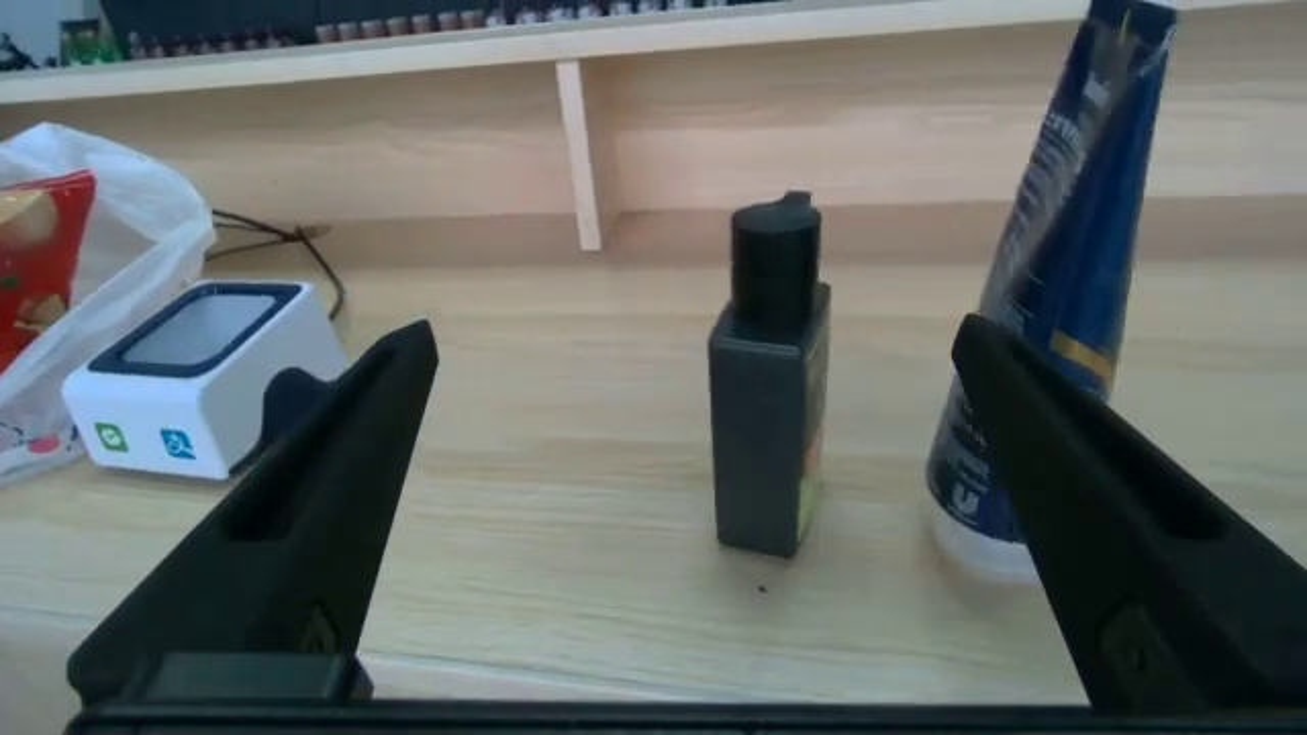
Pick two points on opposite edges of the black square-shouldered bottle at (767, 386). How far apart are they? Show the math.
Real size ≈ 13.5 cm
Edge pixels: (761, 551), (774, 202)
Size in the image = √((774 − 761)² + (551 − 202)²) = 349 px
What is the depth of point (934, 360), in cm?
36.5
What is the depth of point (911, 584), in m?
0.25
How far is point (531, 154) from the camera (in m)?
0.63
